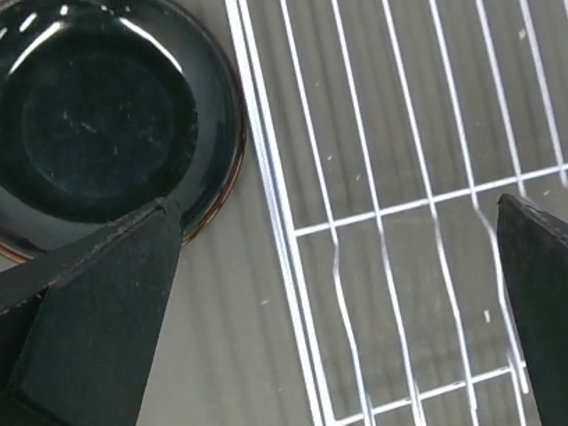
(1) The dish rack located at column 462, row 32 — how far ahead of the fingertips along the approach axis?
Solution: The axial distance from the jaws to the dish rack is 20 centimetres.
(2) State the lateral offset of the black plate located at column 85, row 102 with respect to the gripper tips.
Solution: The off-center distance of the black plate from the gripper centerline is 14 centimetres to the left.
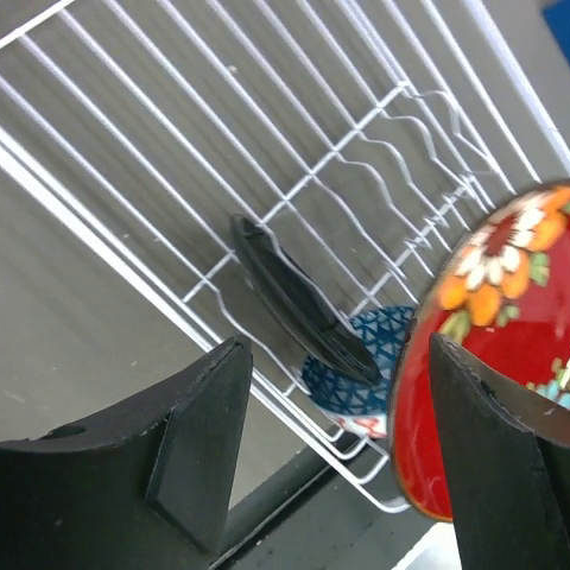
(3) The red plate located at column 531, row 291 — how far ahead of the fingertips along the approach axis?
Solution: The axial distance from the jaws to the red plate is 5 centimetres.
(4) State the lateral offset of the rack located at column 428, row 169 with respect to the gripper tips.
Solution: The off-center distance of the rack from the gripper centerline is 9 centimetres to the right.
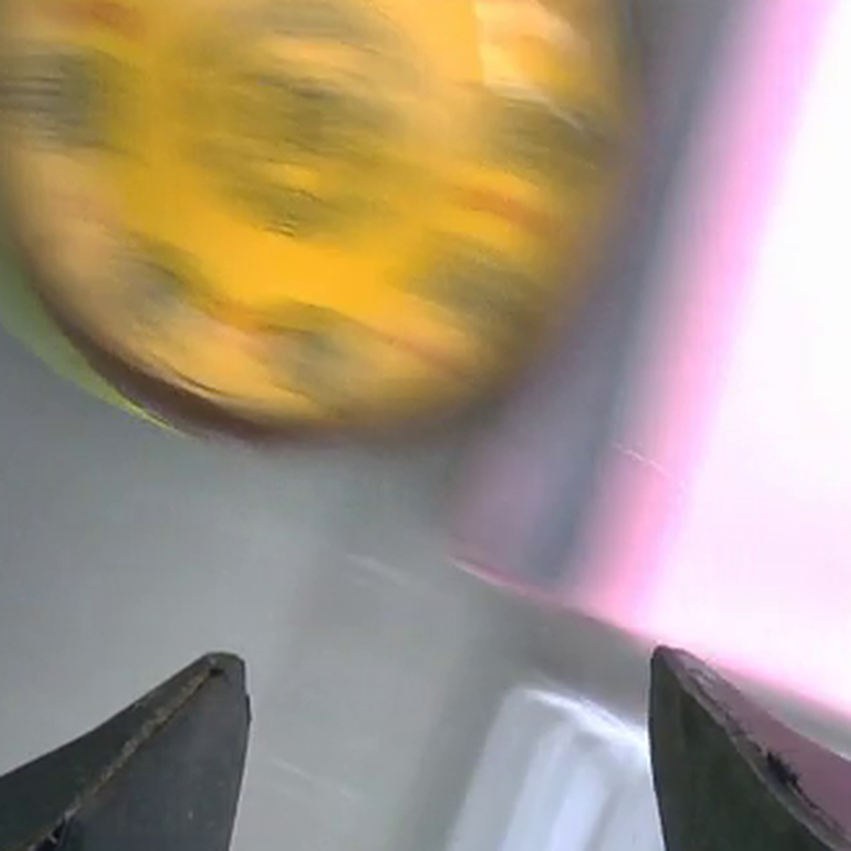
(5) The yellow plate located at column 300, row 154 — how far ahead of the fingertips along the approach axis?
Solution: The axial distance from the jaws to the yellow plate is 15 centimetres.
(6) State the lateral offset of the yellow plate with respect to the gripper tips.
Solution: The off-center distance of the yellow plate from the gripper centerline is 4 centimetres to the left.
